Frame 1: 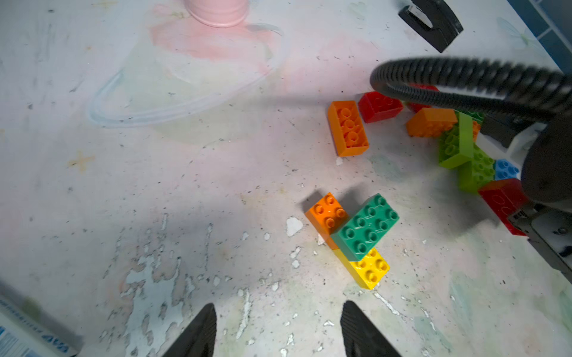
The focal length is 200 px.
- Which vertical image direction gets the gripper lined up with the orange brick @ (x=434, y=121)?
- up
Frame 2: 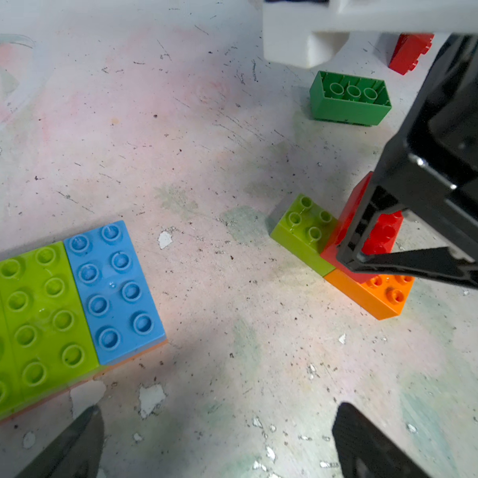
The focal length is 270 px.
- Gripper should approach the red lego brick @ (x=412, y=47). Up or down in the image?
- up
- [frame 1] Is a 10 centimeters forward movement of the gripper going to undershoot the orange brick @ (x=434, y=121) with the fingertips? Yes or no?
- yes
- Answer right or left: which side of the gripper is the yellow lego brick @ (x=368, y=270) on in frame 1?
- right
